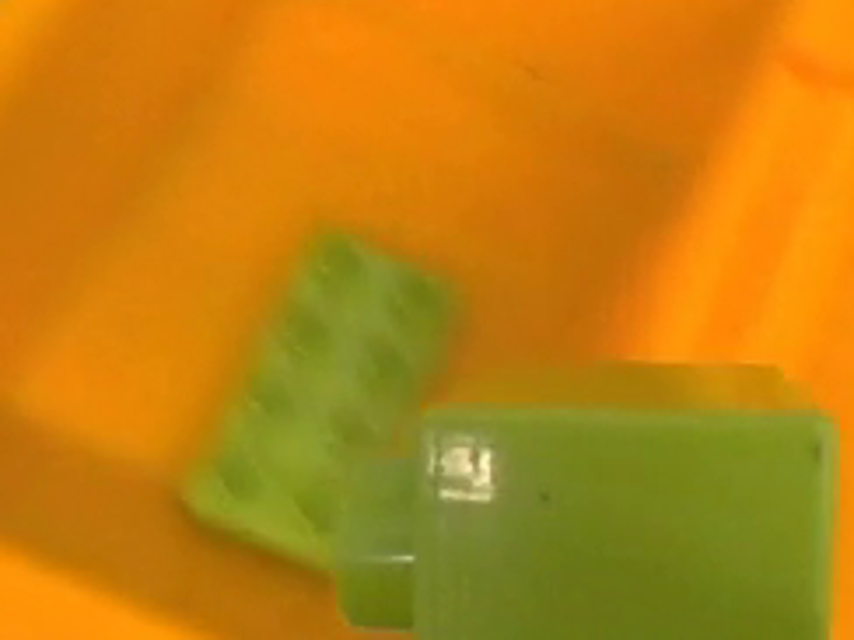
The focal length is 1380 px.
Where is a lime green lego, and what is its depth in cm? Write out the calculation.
Pixel: (348, 354)
Endpoints: (253, 365), (390, 436)
Apparent size = sqrt((390 - 253)^2 + (436 - 365)^2) = 154 px
True size: about 2.9 cm
Depth = focal length * true size / apparent size = 1380 * 2.9 / 154 = 26.0 cm
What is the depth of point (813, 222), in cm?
22.0
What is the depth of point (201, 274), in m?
0.27
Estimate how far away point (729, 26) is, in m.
0.26
